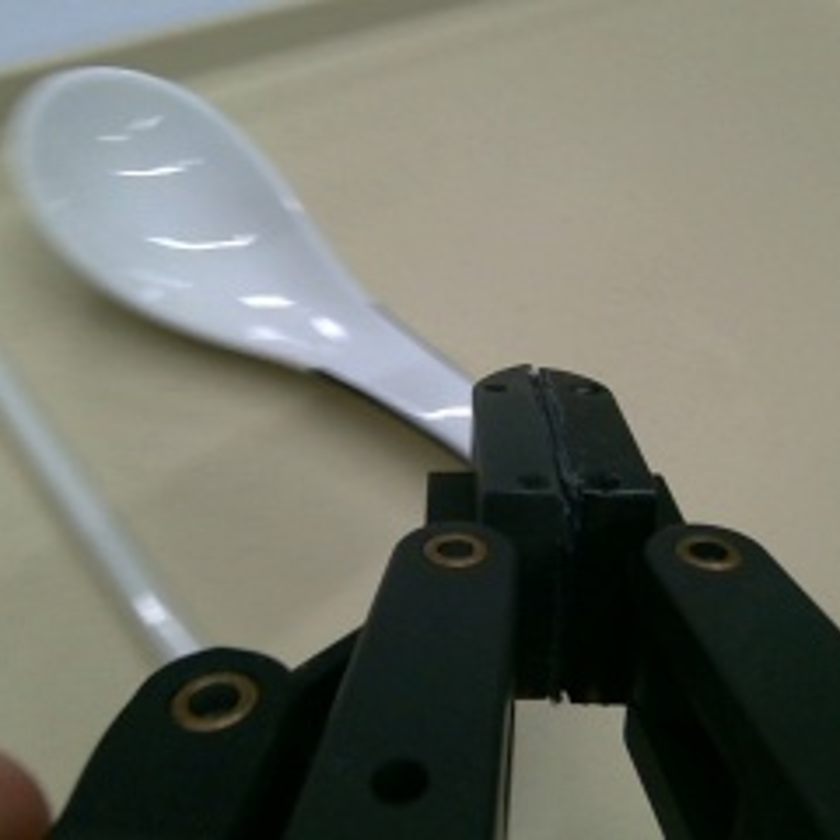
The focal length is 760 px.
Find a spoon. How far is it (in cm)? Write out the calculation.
Pixel: (162, 204)
Edge pixels: (36, 89), (383, 405)
Span in the image = √((383 − 36)² + (405 − 89)²) = 469 px
Actual span ≈ 8.6 cm
Depth = focal length × actual span ÷ span in the image = 760 × 8.6 ÷ 469 = 13.9 cm
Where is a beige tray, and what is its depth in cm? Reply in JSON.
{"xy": [733, 204], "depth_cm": 20.6}
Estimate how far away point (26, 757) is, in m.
0.105
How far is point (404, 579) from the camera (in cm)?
7.0
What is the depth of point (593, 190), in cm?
19.2
